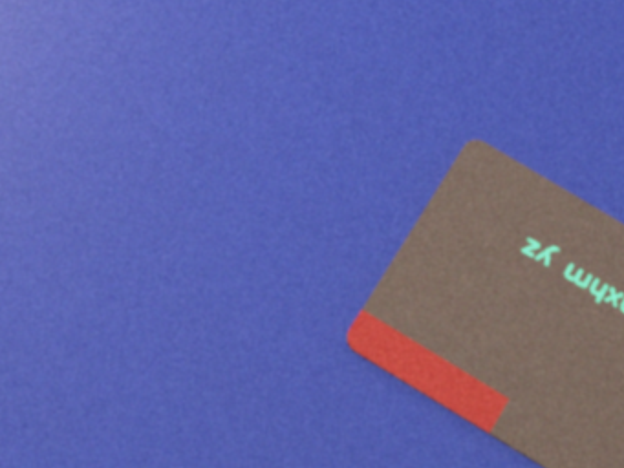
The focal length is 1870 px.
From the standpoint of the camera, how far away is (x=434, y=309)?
367 mm

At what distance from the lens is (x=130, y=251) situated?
0.360 m

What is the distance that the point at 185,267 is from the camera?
36.1cm

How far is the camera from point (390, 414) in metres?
0.357

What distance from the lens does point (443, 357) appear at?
0.363m
